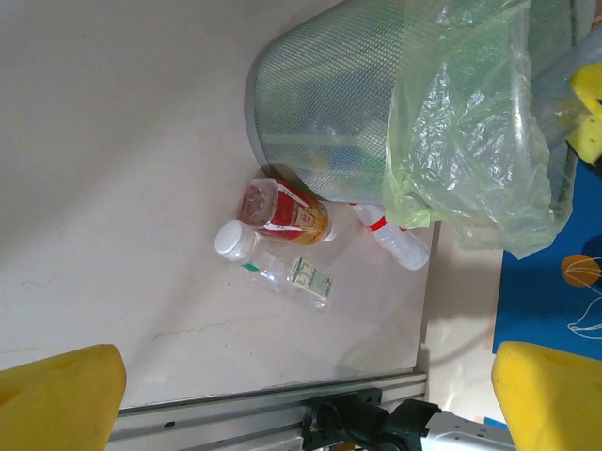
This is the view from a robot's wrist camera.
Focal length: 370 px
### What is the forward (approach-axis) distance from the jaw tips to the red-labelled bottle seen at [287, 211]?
0.289 metres

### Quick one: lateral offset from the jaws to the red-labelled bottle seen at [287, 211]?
left: 0.019 metres

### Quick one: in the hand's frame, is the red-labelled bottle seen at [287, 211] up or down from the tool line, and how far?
down: 0.085 metres

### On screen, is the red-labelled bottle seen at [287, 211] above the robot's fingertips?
yes

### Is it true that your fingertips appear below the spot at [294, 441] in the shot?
no

